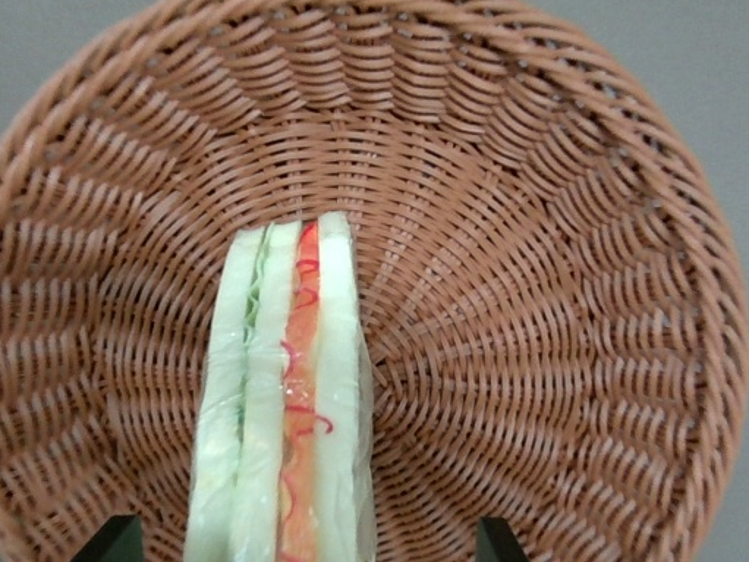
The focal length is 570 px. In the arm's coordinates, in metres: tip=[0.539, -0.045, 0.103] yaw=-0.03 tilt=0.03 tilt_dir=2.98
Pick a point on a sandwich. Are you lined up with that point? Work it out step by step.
Sandwich: at (280, 470)
Where the gripper would land: (313, 525)
Gap right in the picture ≈ -0.008 m
Gap up in the picture ≈ 0.016 m
Picture right, in the arm's axes = (cos(yaw), sin(yaw)) = (cos(-0.03), sin(-0.03)) = (1.000, -0.030)
Picture up, in the arm's axes = (-sin(yaw), cos(yaw)) = (0.030, 1.000)
Move = gap right × picture right + gap up × picture up = -0.008 × (1.000, -0.030) + 0.016 × (0.030, 1.000) = (-0.008, 0.016) m
Goal = tip + move = (0.539, -0.045) + (-0.008, 0.016) = (0.531, -0.029) m
Distance to move = √((-0.008)² + 0.016²) = 0.018 m
Lined up (within 0.02 m)? 0.018 < 0.02, so yes
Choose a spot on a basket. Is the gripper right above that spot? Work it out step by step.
Basket: at (543, 278)
Where the gripper would land: (313, 525)
Gap right in the picture ≈ 0.090 m
Gap up in the picture ≈ 0.065 m
Picture right, in the arm's axes = (cos(yaw), sin(yaw)) = (cos(-0.03), sin(-0.03)) = (1.000, -0.030)
Picture up, in the arm's axes = (-sin(yaw), cos(yaw)) = (0.030, 1.000)
Move = gap right × picture right + gap up × picture up = 0.090 × (1.000, -0.030) + 0.065 × (0.030, 1.000) = (0.092, 0.062) m
Goal = tip + move = (0.539, -0.045) + (0.092, 0.062) = (0.631, 0.017) m
Distance to move = √(0.092² + 0.062²) = 0.111 m
Lined up (within 0.02 m)? 0.111 ≥ 0.02, so no
